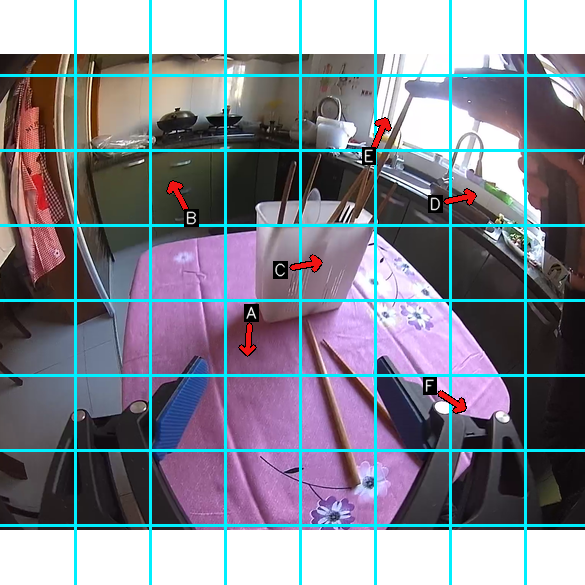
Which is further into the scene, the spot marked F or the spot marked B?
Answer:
spot marked B
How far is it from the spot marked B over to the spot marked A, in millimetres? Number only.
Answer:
1604
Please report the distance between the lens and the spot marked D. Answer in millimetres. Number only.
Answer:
988
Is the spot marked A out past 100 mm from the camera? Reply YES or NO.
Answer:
YES
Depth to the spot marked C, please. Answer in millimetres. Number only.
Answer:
284
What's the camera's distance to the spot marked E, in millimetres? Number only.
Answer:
1324
